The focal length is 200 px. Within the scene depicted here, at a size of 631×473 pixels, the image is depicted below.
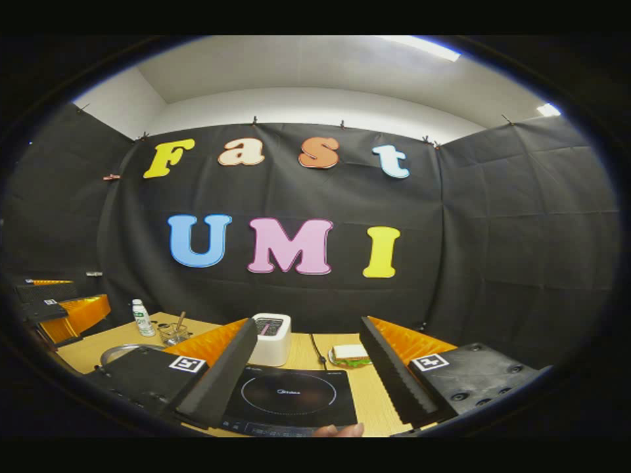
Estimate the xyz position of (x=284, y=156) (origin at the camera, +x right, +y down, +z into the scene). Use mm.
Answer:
(-146, -448, 885)

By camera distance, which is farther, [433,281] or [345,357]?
[433,281]

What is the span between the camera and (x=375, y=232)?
86.9 cm

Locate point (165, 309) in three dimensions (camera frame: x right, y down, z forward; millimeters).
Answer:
(-847, 446, 788)

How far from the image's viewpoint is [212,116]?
0.84 metres

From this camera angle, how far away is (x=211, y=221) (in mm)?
849

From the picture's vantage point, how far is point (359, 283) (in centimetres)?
84.7

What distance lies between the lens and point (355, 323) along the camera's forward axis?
830mm

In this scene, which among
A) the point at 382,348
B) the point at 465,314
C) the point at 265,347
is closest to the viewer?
the point at 382,348

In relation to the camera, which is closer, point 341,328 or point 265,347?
point 265,347

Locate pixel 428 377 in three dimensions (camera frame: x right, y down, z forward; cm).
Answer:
(4.8, 6.3, 4.8)

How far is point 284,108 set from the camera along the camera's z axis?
3.145ft

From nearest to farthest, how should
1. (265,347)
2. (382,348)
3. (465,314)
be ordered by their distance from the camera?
(382,348) < (265,347) < (465,314)

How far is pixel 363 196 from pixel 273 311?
2.352ft

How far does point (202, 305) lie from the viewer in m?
0.81

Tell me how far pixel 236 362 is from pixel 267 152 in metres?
1.00

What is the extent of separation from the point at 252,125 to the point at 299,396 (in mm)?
1315

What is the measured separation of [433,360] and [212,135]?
127.7 cm

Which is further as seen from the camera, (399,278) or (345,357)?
(399,278)

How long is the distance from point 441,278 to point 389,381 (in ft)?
3.28

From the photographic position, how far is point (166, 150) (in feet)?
2.39

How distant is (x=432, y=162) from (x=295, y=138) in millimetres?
775

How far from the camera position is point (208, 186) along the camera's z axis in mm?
867
